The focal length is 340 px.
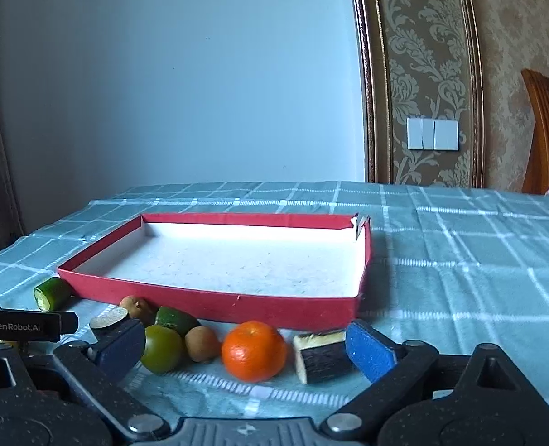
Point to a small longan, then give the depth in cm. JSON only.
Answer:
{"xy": [203, 342], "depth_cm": 22.6}

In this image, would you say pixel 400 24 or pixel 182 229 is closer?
pixel 182 229

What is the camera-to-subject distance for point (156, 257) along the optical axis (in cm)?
40.6

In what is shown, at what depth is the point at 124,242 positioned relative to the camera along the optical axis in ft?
1.422

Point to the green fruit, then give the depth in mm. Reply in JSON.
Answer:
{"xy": [162, 348], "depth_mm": 212}

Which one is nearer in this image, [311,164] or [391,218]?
[391,218]

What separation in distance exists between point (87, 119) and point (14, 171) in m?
0.373

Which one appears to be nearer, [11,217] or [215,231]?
[215,231]

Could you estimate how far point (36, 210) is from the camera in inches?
39.65

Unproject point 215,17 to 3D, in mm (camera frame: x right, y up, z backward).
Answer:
(-157, 600, -845)

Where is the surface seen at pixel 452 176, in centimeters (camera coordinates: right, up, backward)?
(53.8, 14.6, -91.7)

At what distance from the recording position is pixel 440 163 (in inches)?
35.68

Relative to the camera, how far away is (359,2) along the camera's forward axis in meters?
0.759

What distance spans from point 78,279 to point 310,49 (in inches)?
33.47

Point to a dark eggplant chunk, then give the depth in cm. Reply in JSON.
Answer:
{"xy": [322, 355], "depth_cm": 19.7}

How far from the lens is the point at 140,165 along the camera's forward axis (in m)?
0.980

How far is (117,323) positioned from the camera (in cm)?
22.8

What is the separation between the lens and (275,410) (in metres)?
0.185

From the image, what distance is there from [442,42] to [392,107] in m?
0.277

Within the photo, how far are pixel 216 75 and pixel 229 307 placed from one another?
0.814m
